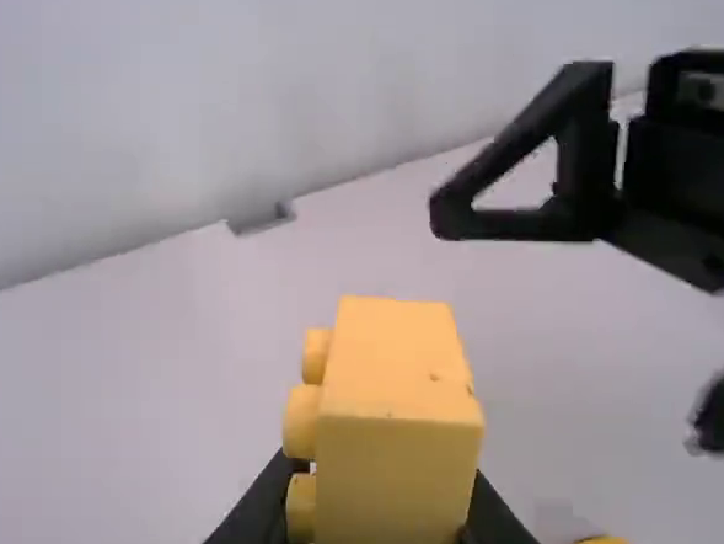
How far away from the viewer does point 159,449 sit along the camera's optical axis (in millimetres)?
307

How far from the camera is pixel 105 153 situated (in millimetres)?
397

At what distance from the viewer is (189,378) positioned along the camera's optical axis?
0.346 metres

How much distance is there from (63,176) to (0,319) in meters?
0.121

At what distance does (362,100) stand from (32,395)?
0.396 m

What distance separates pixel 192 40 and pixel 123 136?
0.096 metres

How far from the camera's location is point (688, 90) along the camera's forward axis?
154 millimetres

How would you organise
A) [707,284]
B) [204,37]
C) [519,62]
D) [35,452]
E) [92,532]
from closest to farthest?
1. [707,284]
2. [92,532]
3. [35,452]
4. [204,37]
5. [519,62]

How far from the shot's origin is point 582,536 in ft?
0.947

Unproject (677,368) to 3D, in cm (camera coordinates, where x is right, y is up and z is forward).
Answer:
(26.1, -8.0, 38.8)

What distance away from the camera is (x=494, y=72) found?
60.0cm

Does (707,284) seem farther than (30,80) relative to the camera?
No

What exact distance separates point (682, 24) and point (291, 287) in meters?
0.802

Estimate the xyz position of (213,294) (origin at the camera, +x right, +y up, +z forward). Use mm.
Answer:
(-125, -19, 405)

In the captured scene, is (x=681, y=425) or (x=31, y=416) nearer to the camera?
(x=31, y=416)

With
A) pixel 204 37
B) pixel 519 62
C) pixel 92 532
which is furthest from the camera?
pixel 519 62

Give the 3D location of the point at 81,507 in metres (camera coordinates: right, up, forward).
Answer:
(-0.165, -0.139, 0.278)

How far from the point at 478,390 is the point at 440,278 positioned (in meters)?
0.118

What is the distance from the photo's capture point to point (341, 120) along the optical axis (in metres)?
0.514

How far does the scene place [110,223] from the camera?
436mm

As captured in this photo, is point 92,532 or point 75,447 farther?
point 75,447

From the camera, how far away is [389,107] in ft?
1.772

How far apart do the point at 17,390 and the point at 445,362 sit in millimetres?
369
